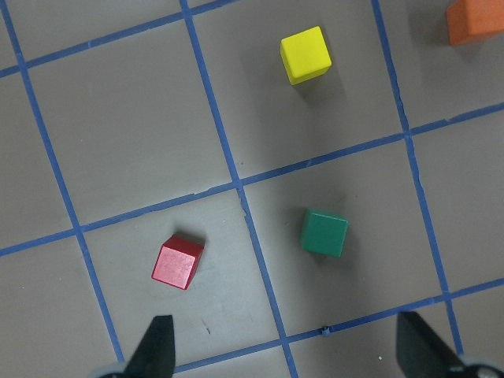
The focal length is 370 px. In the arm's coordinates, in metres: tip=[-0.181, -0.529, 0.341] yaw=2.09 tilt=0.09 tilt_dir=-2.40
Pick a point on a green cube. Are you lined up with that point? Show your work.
Green cube: pixel (324, 230)
Spot straight below the gripper: (270, 225)
Error right in the picture ≈ 0.067 m
Error up in the picture ≈ -0.001 m
Picture right, in the arm's axes = (cos(yaw), sin(yaw)) = (cos(2.09), sin(2.09)) = (-0.496, 0.868)
Picture up, in the arm's axes = (-sin(yaw), cos(yaw)) = (-0.868, -0.496)
Move = error right · picture right + error up · picture up = 0.067 · (-0.496, 0.868) + (-0.001) · (-0.868, -0.496) = (-0.032, 0.059) m
New position = tip + move = (-0.181, -0.529) + (-0.032, 0.059) = (-0.213, -0.470) m
Distance to move = √((-0.032)² + 0.059²) = 0.067 m
Lined up (within 0.02 m)? 0.067 ≥ 0.02, so no
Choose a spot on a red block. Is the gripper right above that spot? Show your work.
Red block: pixel (179, 256)
Spot straight below the gripper: (270, 225)
Error right in the picture ≈ -0.118 m
Error up in the picture ≈ -0.033 m
Picture right, in the arm's axes = (cos(yaw), sin(yaw)) = (cos(2.09), sin(2.09)) = (-0.496, 0.868)
Picture up, in the arm's axes = (-sin(yaw), cos(yaw)) = (-0.868, -0.496)
Move = error right · picture right + error up · picture up = -0.118 · (-0.496, 0.868) + (-0.033) · (-0.868, -0.496) = (0.087, -0.086) m
New position = tip + move = (-0.181, -0.529) + (0.087, -0.086) = (-0.094, -0.615) m
Distance to move = √(0.087² + (-0.086)²) = 0.122 m
Lined up (within 0.02 m)? 0.122 ≥ 0.02, so no
